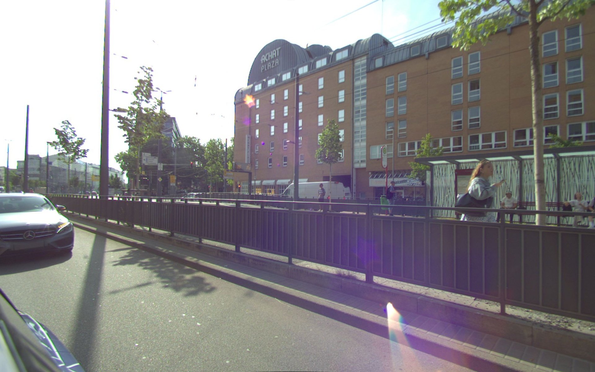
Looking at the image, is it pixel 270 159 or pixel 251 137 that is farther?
pixel 251 137

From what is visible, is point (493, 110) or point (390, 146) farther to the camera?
point (390, 146)

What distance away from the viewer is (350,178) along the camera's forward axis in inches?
1657

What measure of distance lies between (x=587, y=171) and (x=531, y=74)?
11.6m

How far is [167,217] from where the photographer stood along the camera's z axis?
798 cm

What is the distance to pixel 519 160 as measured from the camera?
12587mm

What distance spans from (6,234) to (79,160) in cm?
1575

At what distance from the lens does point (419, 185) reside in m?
35.0

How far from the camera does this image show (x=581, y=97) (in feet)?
90.5

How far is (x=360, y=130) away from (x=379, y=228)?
3019 centimetres

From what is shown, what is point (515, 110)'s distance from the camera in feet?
95.7

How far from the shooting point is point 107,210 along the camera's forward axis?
37.8ft

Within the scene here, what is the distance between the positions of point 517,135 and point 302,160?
27379 millimetres

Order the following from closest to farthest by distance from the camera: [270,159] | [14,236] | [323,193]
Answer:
[14,236] < [323,193] < [270,159]

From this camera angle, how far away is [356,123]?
138 ft

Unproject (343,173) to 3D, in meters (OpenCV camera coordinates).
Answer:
(7.03, -1.56, 43.10)

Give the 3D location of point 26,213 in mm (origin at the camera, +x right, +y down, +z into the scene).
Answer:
(-6704, 689, 7779)

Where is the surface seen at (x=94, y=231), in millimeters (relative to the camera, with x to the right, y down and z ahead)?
(-6711, 1527, 10468)

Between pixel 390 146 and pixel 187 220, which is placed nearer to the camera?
pixel 187 220

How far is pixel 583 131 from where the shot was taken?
25871 mm

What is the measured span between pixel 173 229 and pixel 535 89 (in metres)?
7.43

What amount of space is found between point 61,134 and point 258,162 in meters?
38.3

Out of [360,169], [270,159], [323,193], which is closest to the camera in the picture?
[323,193]
